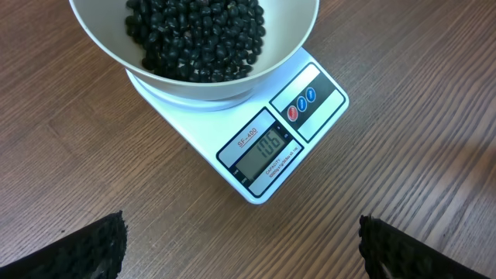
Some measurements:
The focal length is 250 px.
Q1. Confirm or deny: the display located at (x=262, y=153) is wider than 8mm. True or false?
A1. True.

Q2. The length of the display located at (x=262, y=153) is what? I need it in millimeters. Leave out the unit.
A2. 50

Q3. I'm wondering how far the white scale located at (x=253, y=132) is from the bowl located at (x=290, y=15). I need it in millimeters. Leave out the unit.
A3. 106

